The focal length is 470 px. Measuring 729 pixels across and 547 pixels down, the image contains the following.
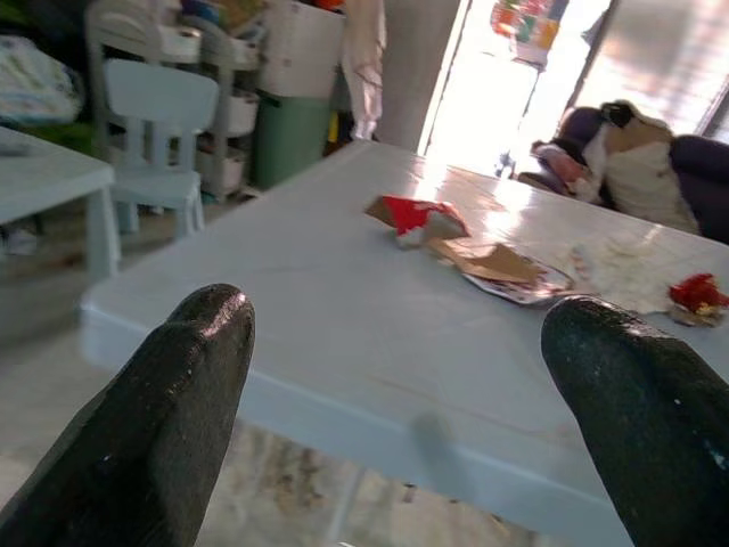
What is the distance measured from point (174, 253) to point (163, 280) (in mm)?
44

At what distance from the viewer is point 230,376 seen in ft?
0.289

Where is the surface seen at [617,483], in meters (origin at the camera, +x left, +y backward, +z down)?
(-0.042, -0.079, 0.036)

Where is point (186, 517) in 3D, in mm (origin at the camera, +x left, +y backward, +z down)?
(27, -69, 36)

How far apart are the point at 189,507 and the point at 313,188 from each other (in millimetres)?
541

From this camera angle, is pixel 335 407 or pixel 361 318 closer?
pixel 335 407

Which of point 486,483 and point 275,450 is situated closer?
point 486,483

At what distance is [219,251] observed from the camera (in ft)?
1.276

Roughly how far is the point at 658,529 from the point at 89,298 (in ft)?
1.031

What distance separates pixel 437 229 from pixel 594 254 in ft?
0.631

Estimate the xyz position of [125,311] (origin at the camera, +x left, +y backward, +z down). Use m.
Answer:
(0.151, -0.288, 0.024)

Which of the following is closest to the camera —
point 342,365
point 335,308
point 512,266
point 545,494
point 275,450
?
point 545,494

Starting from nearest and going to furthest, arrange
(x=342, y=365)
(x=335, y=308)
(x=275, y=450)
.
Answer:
1. (x=342, y=365)
2. (x=335, y=308)
3. (x=275, y=450)

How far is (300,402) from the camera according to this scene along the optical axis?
26.9 centimetres

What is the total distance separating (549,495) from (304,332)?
0.177 meters

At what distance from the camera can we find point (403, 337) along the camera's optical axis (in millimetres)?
342

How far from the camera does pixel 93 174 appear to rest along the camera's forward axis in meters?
1.065

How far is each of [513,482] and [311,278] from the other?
0.702 ft

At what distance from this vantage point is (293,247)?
1.405 ft

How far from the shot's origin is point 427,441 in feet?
0.854

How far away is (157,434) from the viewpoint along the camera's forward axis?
2.40 inches

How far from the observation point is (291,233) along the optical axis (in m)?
0.457

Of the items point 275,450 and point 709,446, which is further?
point 275,450
